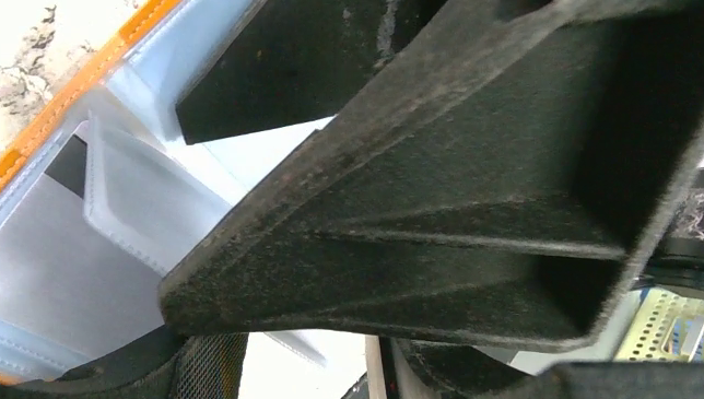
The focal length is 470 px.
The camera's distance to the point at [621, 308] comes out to 67.6 centimetres.
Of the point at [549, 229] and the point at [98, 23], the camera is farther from the point at [98, 23].
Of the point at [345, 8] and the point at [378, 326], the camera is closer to the point at [378, 326].
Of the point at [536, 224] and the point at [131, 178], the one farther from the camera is the point at [131, 178].
